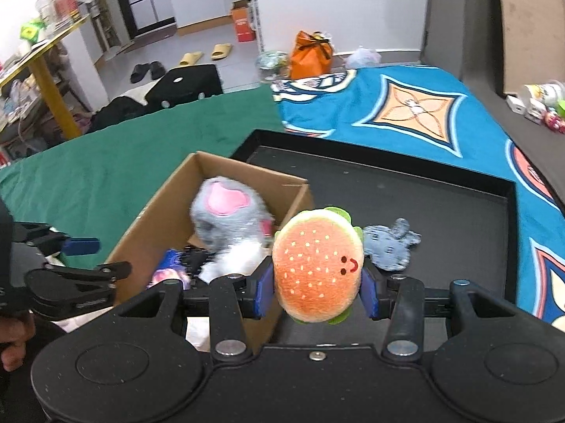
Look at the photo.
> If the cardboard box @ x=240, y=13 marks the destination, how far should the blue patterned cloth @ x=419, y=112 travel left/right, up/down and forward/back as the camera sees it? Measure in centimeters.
left by 71.7, then up by 110.0, then forward by 120.3
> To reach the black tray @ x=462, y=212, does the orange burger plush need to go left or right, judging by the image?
right
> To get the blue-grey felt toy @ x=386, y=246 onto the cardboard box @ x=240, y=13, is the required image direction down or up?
up
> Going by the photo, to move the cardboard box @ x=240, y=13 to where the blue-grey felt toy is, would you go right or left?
right
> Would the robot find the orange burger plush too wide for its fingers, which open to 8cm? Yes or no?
No.
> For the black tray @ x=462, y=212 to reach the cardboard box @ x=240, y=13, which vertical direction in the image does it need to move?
up
